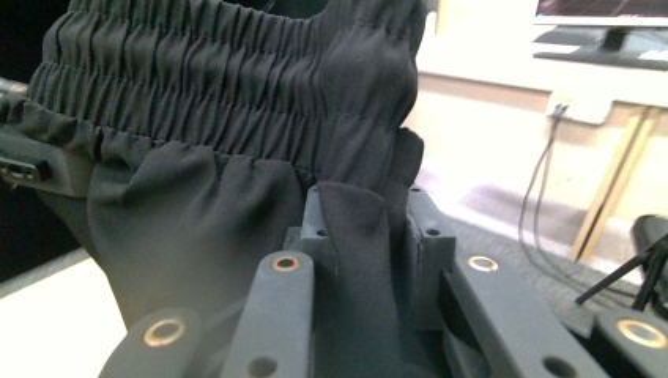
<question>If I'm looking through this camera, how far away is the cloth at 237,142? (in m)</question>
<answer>0.155</answer>
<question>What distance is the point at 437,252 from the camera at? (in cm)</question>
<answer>7.4</answer>
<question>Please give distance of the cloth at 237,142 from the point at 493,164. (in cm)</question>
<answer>148.1</answer>
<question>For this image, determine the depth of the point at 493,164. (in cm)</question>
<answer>144.5</answer>
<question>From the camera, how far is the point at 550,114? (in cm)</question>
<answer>122.1</answer>
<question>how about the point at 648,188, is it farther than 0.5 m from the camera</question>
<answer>yes</answer>
